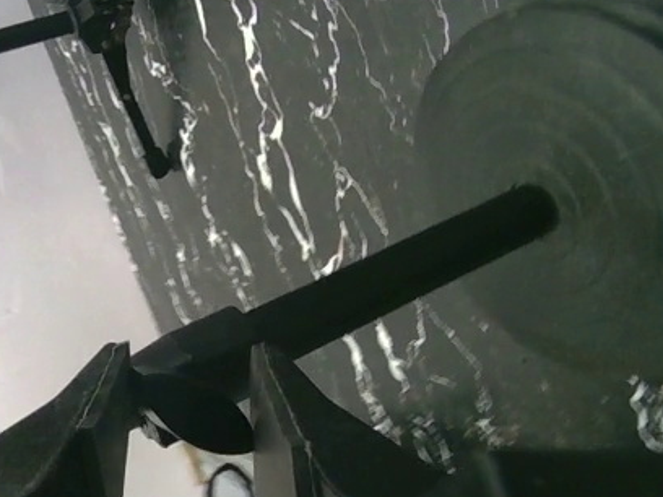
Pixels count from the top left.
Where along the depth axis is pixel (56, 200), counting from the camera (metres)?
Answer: About 0.709 metres
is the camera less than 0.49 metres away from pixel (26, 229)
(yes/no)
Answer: No
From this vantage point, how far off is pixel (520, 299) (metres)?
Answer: About 0.231 metres
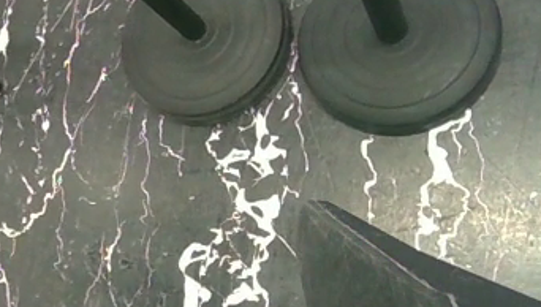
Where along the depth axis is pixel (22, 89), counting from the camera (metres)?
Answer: About 0.489 metres
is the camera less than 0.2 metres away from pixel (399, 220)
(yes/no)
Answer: No
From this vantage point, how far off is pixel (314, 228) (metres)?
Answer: About 0.143 metres
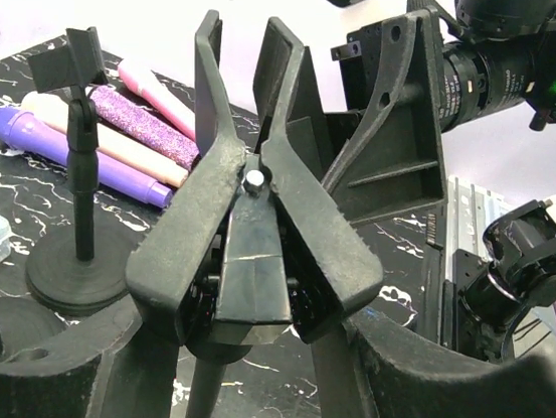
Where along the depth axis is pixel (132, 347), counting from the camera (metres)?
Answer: About 0.081 metres
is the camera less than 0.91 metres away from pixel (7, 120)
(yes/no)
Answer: Yes
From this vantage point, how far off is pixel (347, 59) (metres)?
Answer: About 0.301 metres
